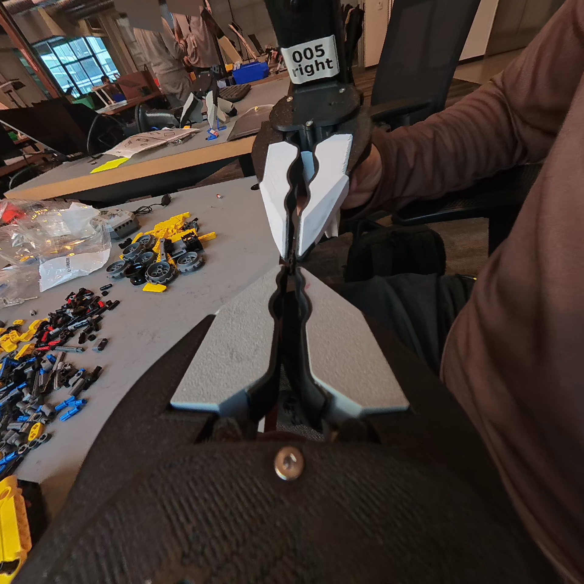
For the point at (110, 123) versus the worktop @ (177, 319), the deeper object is the point at (110, 123).
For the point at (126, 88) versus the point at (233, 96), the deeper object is the point at (126, 88).
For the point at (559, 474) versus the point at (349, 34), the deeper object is the point at (349, 34).
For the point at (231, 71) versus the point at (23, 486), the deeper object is the point at (231, 71).
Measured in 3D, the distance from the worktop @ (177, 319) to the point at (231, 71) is 290.8 centimetres.
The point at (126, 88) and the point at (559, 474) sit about 437.1 centimetres from each other.
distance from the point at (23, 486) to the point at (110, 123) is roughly 100.0 centimetres
